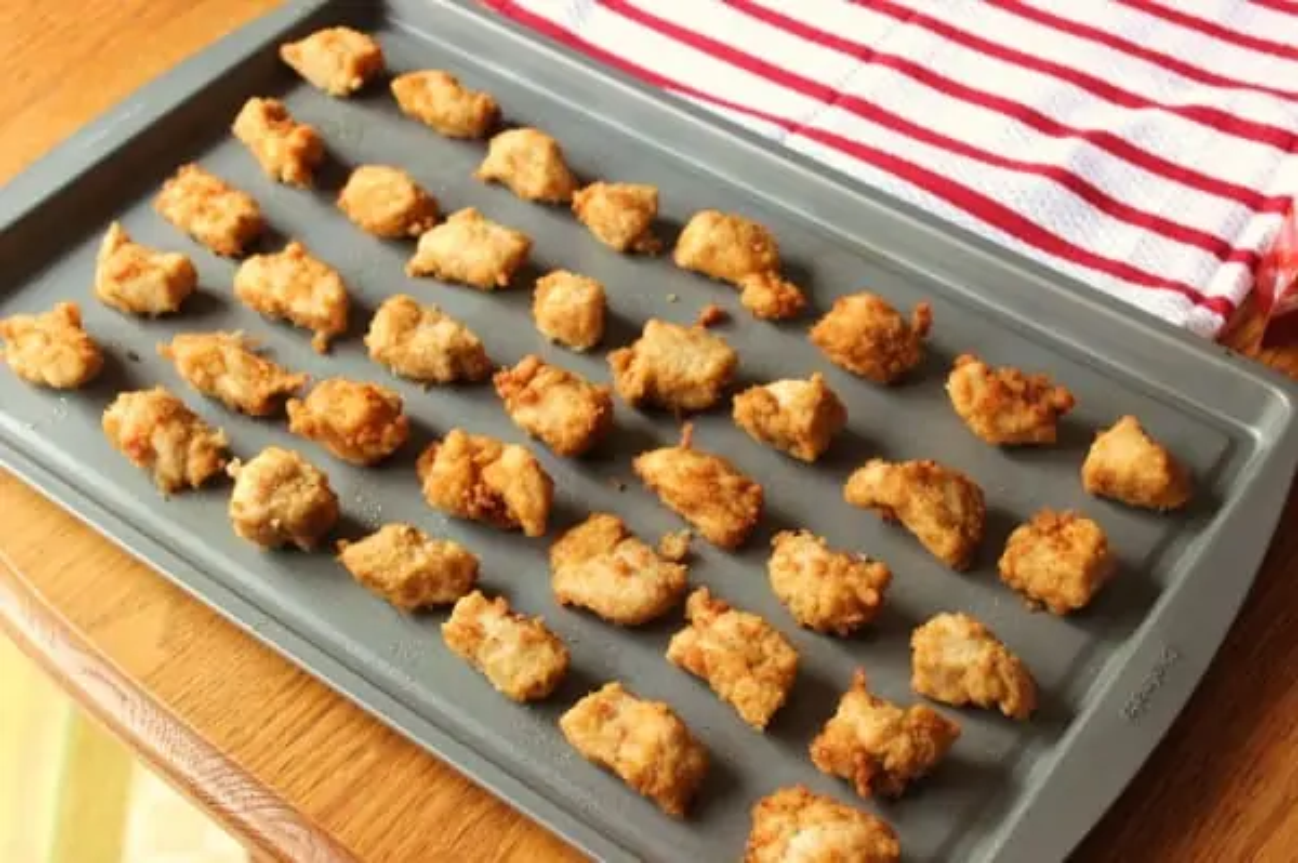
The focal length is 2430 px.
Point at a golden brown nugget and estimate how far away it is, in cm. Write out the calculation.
Pixel: (639, 745)
Opposite edges: (576, 704), (697, 786)
Size in pixels = sqrt((697 - 576)^2 + (786 - 704)^2) = 146 px
Physical size: about 3.9 cm
Distance = focal length * physical size / size in pixels = 2430 * 3.9 / 146 = 64.9 cm
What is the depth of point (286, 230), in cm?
80.1
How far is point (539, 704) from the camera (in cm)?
67.1
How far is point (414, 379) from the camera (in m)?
0.75
